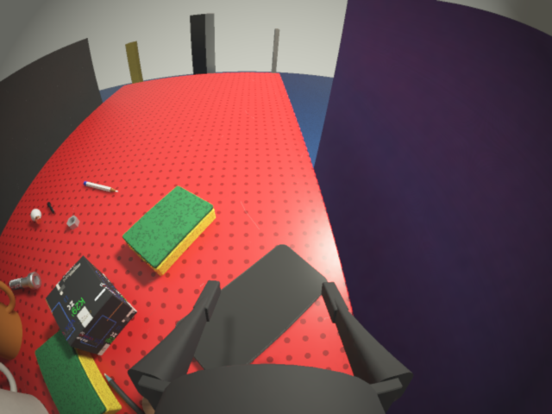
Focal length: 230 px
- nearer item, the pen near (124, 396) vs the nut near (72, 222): the pen
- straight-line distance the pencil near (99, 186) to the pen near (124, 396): 32.1 cm
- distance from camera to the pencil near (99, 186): 30.4 cm
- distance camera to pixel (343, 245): 79.0 cm
